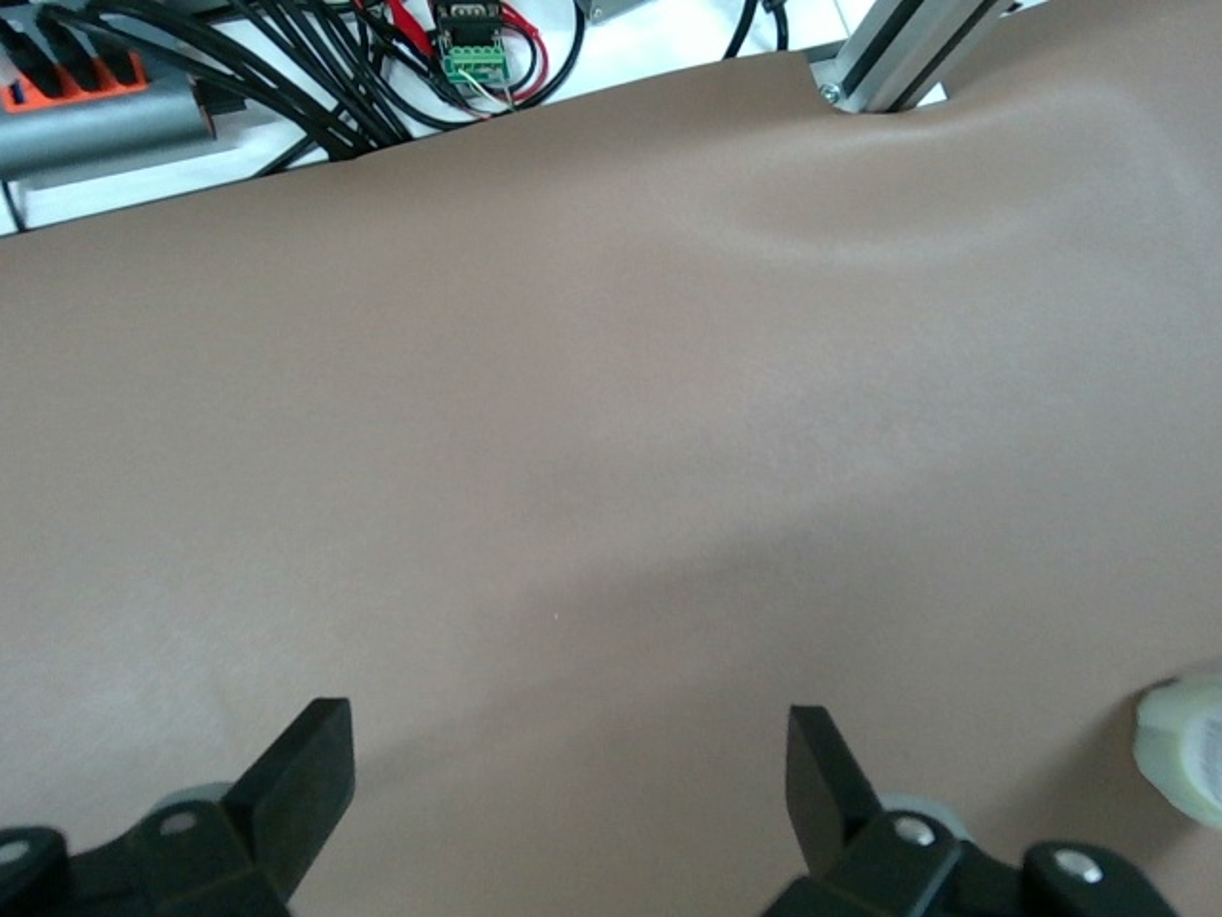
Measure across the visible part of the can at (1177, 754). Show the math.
Actual size ~ 6.4 cm
Endpoints: (1177, 679), (1177, 809)
Size in the image = 809 - 679 = 130 px
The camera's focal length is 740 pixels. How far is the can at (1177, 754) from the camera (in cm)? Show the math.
Depth = focal length * actual size / size in the image = 740 * 6.4 / 130 = 36.4 cm
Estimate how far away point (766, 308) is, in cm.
39.2
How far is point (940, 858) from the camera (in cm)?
9.9
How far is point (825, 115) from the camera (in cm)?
40.3
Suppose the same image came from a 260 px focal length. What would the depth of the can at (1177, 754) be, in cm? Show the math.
Depth = focal length * actual size / size in the image = 260 * 6.4 / 130 = 12.8 cm
